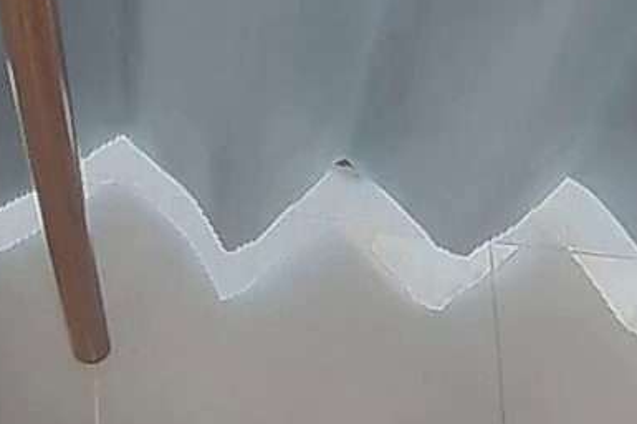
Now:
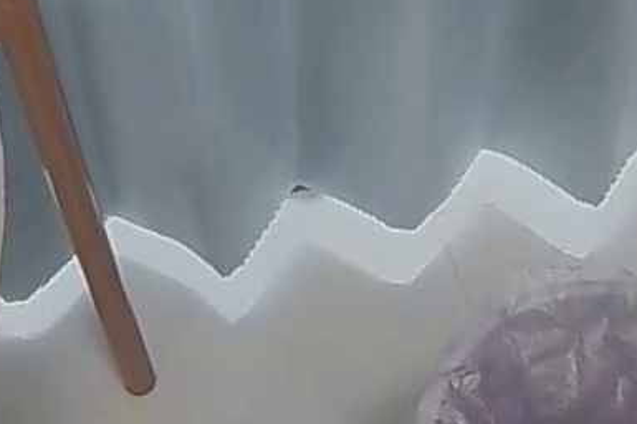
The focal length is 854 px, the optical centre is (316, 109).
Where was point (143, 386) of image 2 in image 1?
[93, 354]
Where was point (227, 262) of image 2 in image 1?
[235, 233]
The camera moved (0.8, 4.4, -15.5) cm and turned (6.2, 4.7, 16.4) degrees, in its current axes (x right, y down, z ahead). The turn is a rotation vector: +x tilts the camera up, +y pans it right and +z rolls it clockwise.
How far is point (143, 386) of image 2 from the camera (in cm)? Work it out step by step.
In image 1: (93, 354)
Lens distortion: too large to triangulate
Estimated depth ≈ 72.1 cm
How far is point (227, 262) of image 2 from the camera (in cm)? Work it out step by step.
In image 1: (235, 233)
Lens distortion: small
With the camera's turn undone = (235, 233) rotated by (-6.2, -4.7, -16.4) degrees = (215, 358)
Parallax in y = 358 - 262 = 96 px
Pixels from centre = 358 - 109 = 249 px
Depth = (focal length · move down - pixels from centre · move ahead) / parallax = (854 · 4.4 - 249 · (-15.5)) / 96 = (3757.6 - (-3859.5)) / 96 = 7617.1 / 96 = 79.3 cm
